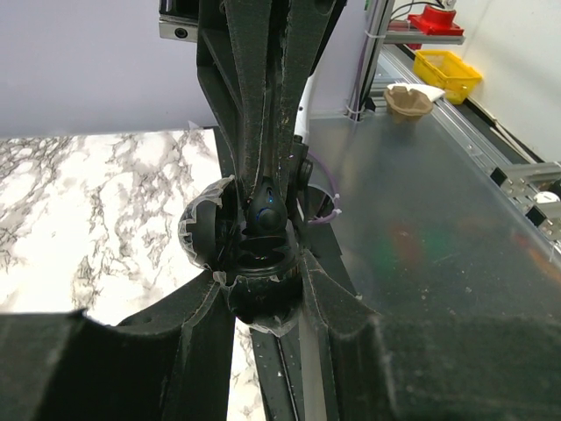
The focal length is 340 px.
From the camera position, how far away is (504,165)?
2.349 feet

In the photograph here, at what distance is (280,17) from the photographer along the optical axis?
0.394ft

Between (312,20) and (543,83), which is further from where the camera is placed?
(543,83)

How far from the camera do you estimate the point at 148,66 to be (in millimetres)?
647

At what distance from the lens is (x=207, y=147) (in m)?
0.677

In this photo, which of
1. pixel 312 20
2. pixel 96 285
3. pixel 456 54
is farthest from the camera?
pixel 456 54

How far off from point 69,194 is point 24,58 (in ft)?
0.853

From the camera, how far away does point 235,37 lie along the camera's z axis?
0.376ft

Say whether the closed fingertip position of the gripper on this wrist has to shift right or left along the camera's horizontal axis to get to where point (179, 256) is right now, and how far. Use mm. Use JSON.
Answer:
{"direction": "left", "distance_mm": 144}

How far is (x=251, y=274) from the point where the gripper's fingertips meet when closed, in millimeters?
37

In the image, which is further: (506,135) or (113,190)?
(506,135)

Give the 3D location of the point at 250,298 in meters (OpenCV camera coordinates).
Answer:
(-0.011, 0.027, 0.111)

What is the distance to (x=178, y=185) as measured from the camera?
59.6 centimetres

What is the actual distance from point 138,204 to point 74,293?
0.553 feet

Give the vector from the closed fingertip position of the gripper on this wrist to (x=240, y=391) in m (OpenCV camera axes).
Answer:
(-0.041, 0.180, 0.234)

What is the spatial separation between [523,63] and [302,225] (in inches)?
98.86

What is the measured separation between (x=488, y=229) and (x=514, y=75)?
231.8 cm

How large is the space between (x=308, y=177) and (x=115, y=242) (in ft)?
0.973

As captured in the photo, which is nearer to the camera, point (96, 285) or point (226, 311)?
point (226, 311)

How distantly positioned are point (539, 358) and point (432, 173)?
0.727m

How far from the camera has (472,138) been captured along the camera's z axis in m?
0.795

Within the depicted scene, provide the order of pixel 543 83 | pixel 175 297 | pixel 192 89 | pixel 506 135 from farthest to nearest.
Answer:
pixel 506 135
pixel 543 83
pixel 192 89
pixel 175 297

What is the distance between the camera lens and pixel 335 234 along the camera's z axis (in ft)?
1.823

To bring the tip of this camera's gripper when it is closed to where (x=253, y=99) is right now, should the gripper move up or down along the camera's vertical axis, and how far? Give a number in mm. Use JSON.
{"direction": "up", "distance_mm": 60}

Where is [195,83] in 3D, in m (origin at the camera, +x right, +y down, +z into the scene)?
(-0.176, -0.264, 0.691)

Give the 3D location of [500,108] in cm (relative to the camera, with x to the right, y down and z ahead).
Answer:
(157.3, -77.0, 246.0)

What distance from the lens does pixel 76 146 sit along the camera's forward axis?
638 millimetres
